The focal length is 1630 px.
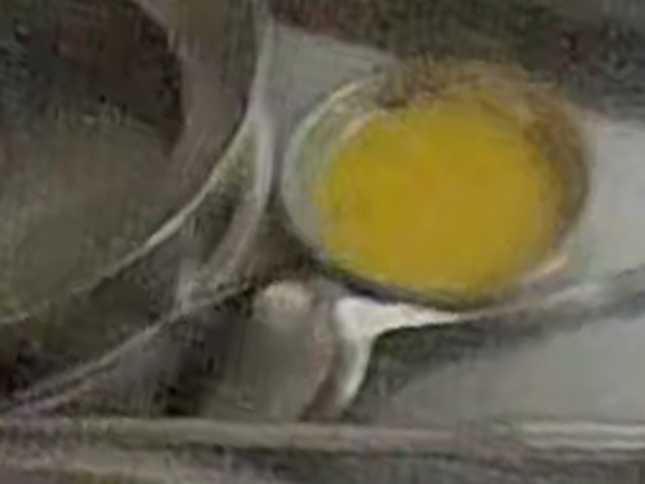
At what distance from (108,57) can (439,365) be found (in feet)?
0.870

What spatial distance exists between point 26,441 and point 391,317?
0.572ft

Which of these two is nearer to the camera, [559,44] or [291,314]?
[291,314]

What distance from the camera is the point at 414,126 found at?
2.573ft

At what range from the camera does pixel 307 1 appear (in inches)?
34.99

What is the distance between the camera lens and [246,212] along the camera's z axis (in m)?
0.734

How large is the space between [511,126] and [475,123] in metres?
0.018

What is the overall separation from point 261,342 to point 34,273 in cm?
20.7

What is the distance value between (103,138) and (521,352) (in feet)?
0.909

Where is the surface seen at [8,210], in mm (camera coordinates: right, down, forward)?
(-169, -17, 877)

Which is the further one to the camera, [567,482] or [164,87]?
[164,87]

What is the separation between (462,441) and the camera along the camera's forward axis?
0.655 m

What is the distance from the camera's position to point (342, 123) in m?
0.783

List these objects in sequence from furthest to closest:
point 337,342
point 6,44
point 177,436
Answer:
point 6,44 > point 337,342 > point 177,436

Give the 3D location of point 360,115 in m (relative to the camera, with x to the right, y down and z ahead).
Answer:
(0.018, -0.061, 0.781)

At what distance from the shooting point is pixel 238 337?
73.6 cm

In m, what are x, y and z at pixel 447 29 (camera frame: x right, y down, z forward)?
(0.068, -0.116, 0.883)

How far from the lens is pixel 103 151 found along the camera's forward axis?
88.4 cm

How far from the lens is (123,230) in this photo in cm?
90.2

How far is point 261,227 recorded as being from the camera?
0.736m

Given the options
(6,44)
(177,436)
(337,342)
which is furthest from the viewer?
(6,44)

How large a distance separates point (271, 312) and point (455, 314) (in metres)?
0.082

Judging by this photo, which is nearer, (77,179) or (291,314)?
(291,314)
